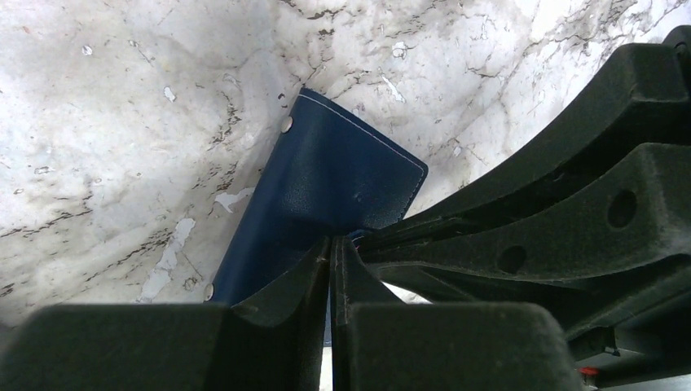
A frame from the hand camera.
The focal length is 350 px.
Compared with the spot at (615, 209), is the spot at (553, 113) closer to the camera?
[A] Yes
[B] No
B
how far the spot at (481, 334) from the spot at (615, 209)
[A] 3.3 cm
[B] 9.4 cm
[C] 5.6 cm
C
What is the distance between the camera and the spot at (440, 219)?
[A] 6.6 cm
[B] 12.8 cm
B
